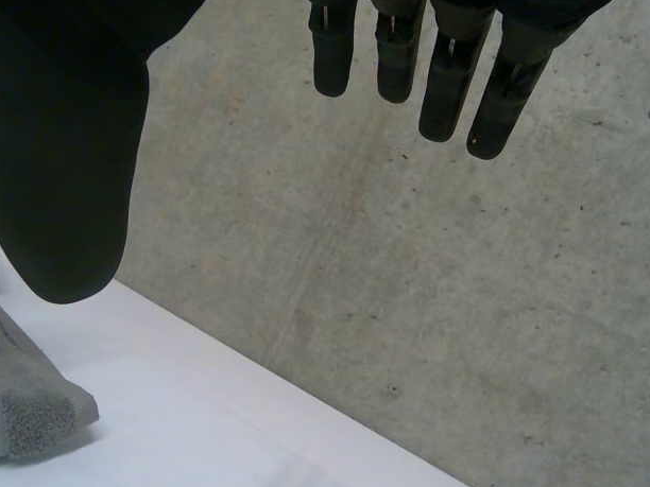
Input: For the log: distance between point 303,92 and point 378,222? Give it in centimeters. No need to be exact. Tell me briefly.
Output: Roughly 26cm in a straight line.
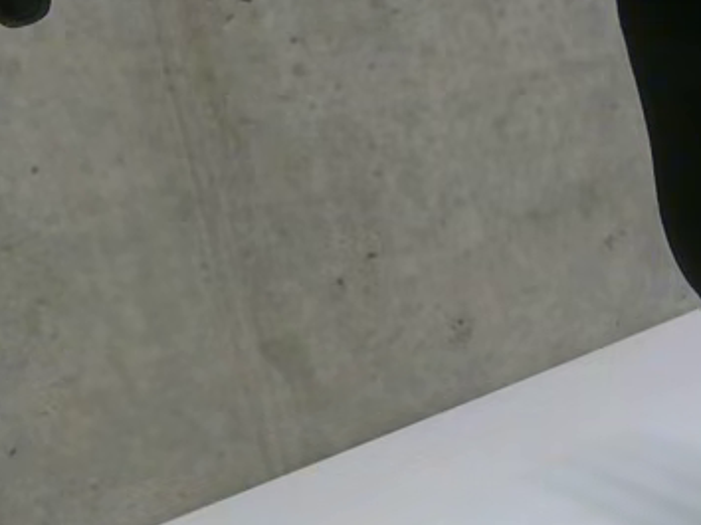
Input: For the log: distance between point 44,387 and point 191,104? Give it in centimeters. No need to be exact. Tell me briefly.
Output: Roughly 27cm in a straight line.
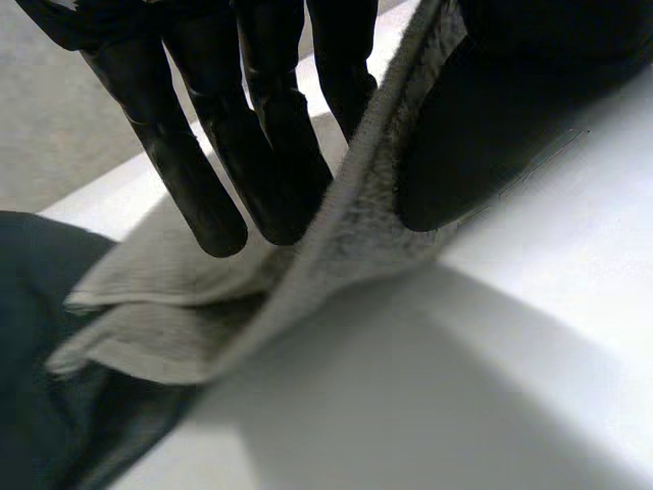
Input: For the log: distance between point 569,185 and point 460,340? Give it in centimeters. No need to be exact. Tell me briefly.
Output: Roughly 8cm in a straight line.
